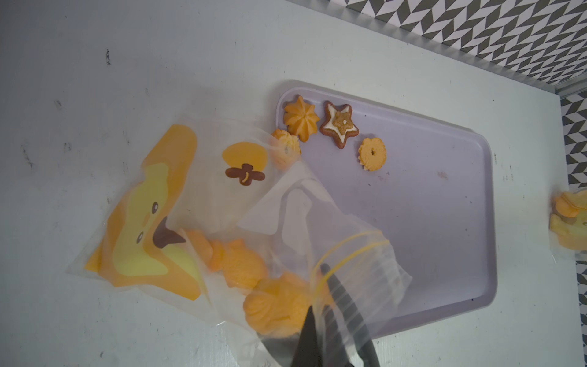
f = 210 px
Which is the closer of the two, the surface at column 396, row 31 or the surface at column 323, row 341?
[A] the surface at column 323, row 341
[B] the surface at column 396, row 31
[A] the surface at column 323, row 341
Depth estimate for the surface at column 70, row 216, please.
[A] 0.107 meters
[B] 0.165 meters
[B] 0.165 meters
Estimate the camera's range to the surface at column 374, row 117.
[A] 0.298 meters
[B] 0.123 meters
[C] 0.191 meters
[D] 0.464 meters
[A] 0.298 meters
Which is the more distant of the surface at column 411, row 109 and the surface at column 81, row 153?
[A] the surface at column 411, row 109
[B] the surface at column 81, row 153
[A] the surface at column 411, row 109
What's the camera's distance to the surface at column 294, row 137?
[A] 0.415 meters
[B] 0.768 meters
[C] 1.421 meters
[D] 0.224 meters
[D] 0.224 meters
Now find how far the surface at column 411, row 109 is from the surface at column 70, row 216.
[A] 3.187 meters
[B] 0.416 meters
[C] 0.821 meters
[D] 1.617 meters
[B] 0.416 meters
